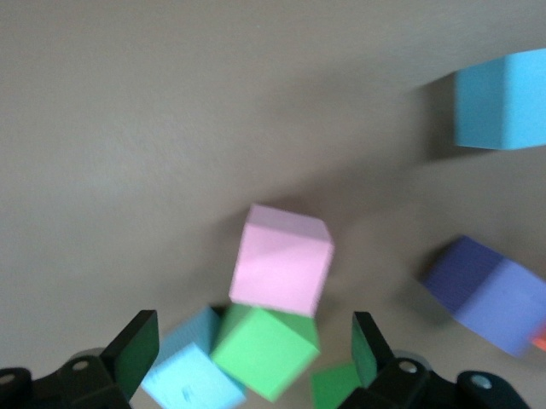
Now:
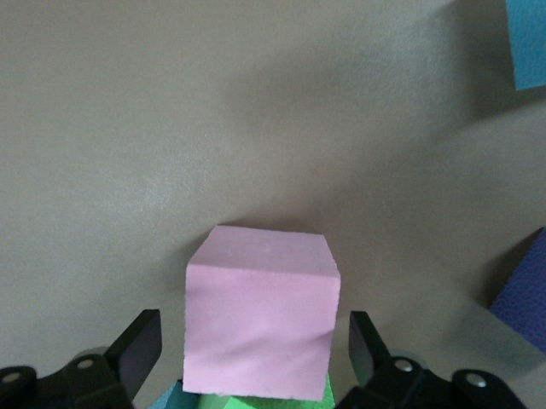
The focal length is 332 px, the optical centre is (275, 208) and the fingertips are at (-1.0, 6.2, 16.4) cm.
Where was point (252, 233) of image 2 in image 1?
[277, 212]
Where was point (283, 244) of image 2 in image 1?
[299, 222]
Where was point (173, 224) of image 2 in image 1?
[223, 199]
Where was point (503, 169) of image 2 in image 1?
[442, 194]
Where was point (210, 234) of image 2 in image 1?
[252, 208]
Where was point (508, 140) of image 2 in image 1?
[448, 176]
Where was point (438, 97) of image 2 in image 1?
[407, 142]
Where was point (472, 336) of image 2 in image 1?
[408, 300]
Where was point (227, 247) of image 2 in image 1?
[266, 218]
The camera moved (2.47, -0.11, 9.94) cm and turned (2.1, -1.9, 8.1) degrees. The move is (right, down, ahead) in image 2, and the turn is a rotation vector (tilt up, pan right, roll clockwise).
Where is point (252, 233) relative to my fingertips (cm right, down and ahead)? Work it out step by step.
In image 1: (277, 212)
Lens distortion: small
Corrected for the turn = (277, 212) rotated by (-2.1, 1.9, -8.1) degrees = (289, 223)
Parallax in x = 289 - 252 = 37 px
Pixels from centre = 289 - 275 = 14 px
Depth = (focal length * move right - pixels from centre * move ahead) / parallax = (332 * 2.47 - 14 * 9.94) / 37 = (820.04 - 139.16) / 37 = 680.88 / 37 = 18.4 cm
Right of the camera = (x - centre x) * depth / focal length = (252 - 275) * 18.4 / 332 = -1.3 cm
Down from the camera = (y - centre y) * depth / focal length = (233 - 208) * 18.4 / 332 = 1.4 cm
Offset = (right, down, depth) - fingertips = (-1.3, 1.4, 18.4) - (-1.0, 6.2, 16.4) = (-0.3, -4.8, 2.0) cm
Is that point where the fingertips would close? no
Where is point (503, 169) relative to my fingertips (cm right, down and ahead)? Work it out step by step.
In image 1: (442, 194)
Lens distortion: small
Corrected for the turn = (442, 194) rotated by (-2.1, 1.9, -8.1) degrees = (453, 181)
Parallax in x = 453 - 503 = -50 px
Pixels from centre = 453 - 275 = 178 px
Depth = (focal length * move right - pixels from centre * move ahead) / parallax = (332 * 2.47 - 178 * 9.94) / (-50) = (820.04 - 1769.32) / (-50) = -949.28 / (-50) = 19.0 cm
Right of the camera ≈ 13.2 cm
Down from the camera ≈ -2.2 cm
Offset = (right, down, depth) - fingertips = (13.2, -2.2, 19.0) - (-1.0, 6.2, 16.4) = (14.2, -8.4, 2.6) cm
Is that point where the fingertips would close? no
